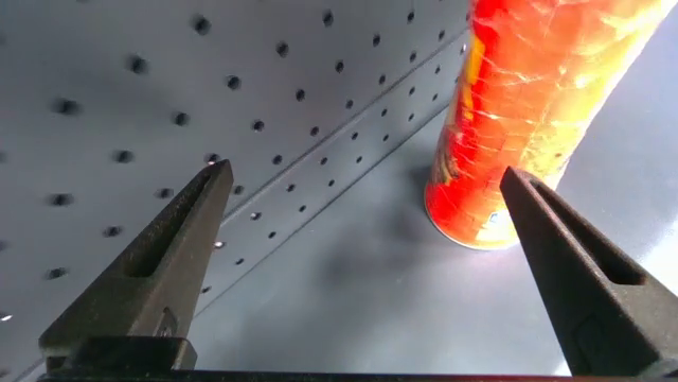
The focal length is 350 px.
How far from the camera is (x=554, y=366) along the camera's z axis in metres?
0.162

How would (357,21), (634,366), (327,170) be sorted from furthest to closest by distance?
1. (327,170)
2. (357,21)
3. (634,366)

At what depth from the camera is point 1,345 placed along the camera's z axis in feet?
0.447

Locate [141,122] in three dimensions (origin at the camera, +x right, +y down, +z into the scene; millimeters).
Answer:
(-70, -26, 121)

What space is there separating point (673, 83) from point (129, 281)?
14.34 inches

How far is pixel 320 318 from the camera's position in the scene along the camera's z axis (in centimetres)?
18.9

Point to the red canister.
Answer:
[509,117]

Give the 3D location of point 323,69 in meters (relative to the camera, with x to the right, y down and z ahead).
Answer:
(-0.007, -0.059, 0.161)

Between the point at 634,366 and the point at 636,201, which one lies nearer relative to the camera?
the point at 634,366

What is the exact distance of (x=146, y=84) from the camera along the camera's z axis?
0.115 metres

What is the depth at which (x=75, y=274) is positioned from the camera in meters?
0.139

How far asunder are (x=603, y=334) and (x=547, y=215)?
1.33 inches

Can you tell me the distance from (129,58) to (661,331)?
0.500 ft

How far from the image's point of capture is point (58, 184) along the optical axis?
4.54 inches

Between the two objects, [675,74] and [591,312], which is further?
[675,74]

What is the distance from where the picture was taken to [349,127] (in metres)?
0.197

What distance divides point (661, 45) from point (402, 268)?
0.295 m

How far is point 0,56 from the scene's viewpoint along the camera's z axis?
88 millimetres
